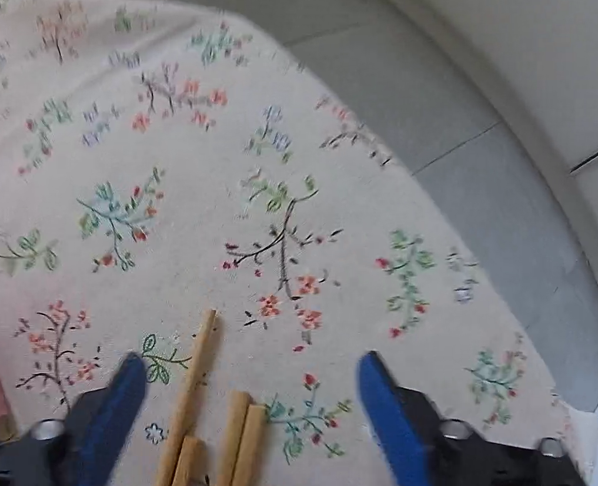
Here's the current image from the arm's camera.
<question>Give me the range from the camera to the point at (507, 166).</question>
<answer>I'd say 0.564 m.</answer>
<question>Check if the point at (167, 325) is closer to camera than the point at (234, 76). Answer yes or no.</question>
<answer>Yes.</answer>
<question>Measure the straight-line distance from the point at (234, 76) to the point at (4, 10).</question>
<answer>Just about 0.218 m.</answer>
<question>Find the real distance, not the image one, between the point at (272, 362) and the point at (284, 99).</question>
<answer>That's roughly 0.141 m.</answer>
<question>Report the depth value at the point at (4, 10).</question>
<answer>0.172 m from the camera.</answer>
<question>How far from the camera would you say the point at (272, 362) is?</question>
<answer>About 0.155 m from the camera.</answer>
<question>What depth would a depth sensor at the camera report for the point at (176, 465)?</question>
<answer>Depth: 0.132 m.</answer>
